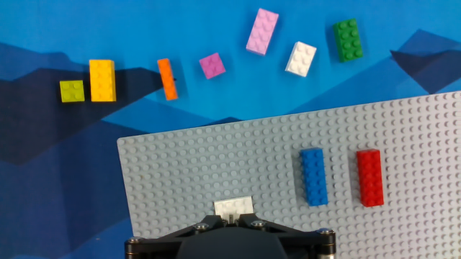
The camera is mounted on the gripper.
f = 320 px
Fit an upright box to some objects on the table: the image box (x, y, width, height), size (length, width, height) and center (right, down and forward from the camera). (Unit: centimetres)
- lime green lego brick: [60, 81, 25, 22]; [1.6, 1.6, 1.5]; [-12.4, -3.0, 26.1] cm

